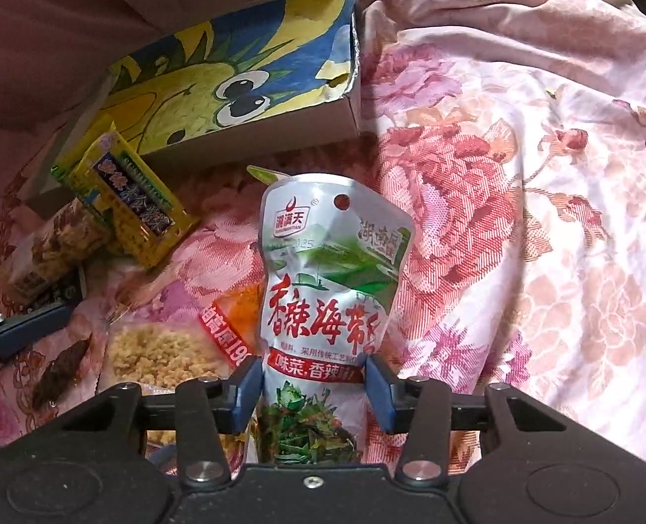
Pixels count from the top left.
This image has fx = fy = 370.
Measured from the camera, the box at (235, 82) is 33 cm away.
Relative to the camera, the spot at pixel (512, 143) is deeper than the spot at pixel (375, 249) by 8 cm.
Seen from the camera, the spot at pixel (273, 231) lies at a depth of 15 cm.
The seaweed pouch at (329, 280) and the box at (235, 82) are 28 cm apart.
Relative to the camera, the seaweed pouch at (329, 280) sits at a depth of 14 cm.
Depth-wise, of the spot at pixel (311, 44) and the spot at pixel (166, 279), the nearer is the spot at pixel (166, 279).
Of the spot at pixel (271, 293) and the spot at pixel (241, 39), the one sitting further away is the spot at pixel (241, 39).
